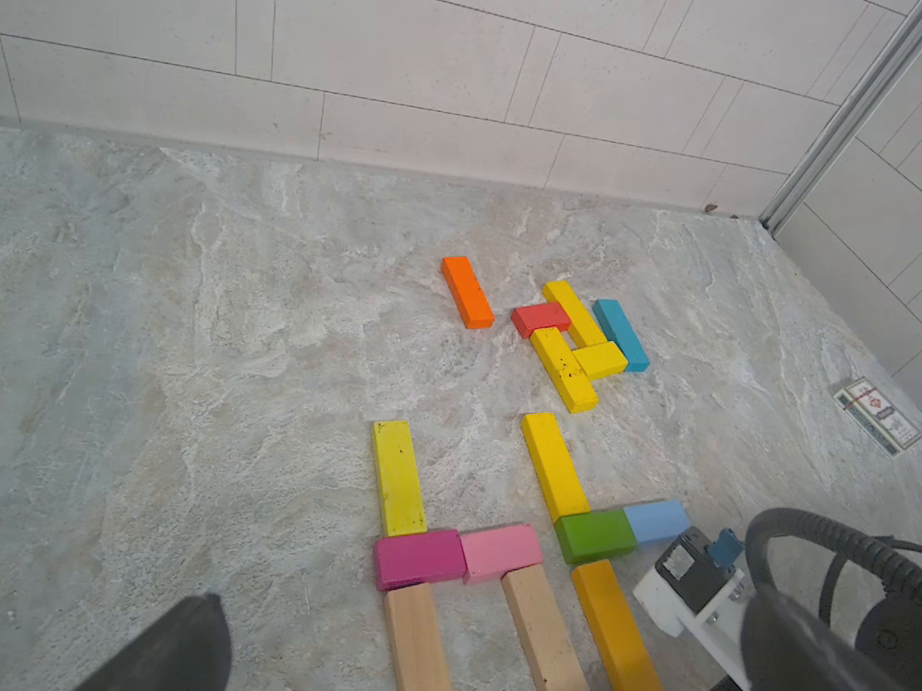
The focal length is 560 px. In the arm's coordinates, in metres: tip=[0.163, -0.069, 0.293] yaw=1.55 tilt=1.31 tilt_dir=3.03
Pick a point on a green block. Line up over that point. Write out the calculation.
Green block: pixel (597, 534)
Where the gripper would land: below the picture
Gap right in the picture ≈ 0.178 m
Gap up in the picture ≈ 0.166 m
Picture right, in the arm's axes = (cos(yaw), sin(yaw)) = (cos(1.55), sin(1.55)) = (0.021, 1.000)
Picture up, in the arm's axes = (-sin(yaw), cos(yaw)) = (-1.000, 0.021)
Move = gap right · picture right + gap up · picture up = 0.178 · (0.021, 1.000) + 0.166 · (-1.000, 0.021) = (-0.162, 0.181) m
New position = tip + move = (0.163, -0.069) + (-0.162, 0.181) = (0.001, 0.112) m
Length of the move = √((-0.162)² + 0.181²) = 0.243 m
Lined up before the move (within 0.02 m)? 0.243 ≥ 0.02, so no
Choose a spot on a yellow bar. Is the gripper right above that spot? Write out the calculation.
Yellow bar: pixel (392, 434)
Where the gripper would land: below the picture
Gap right in the picture ≈ 0.011 m
Gap up in the picture ≈ 0.216 m
Picture right, in the arm's axes = (cos(yaw), sin(yaw)) = (cos(1.55), sin(1.55)) = (0.021, 1.000)
Picture up, in the arm's axes = (-sin(yaw), cos(yaw)) = (-1.000, 0.021)
Move = gap right · picture right + gap up · picture up = 0.011 · (0.021, 1.000) + 0.216 · (-1.000, 0.021) = (-0.216, 0.016) m
New position = tip + move = (0.163, -0.069) + (-0.216, 0.016) = (-0.053, -0.053) m
Length of the move = √((-0.216)² + 0.016²) = 0.217 m
Lined up (within 0.02 m)? 0.217 ≥ 0.02, so no
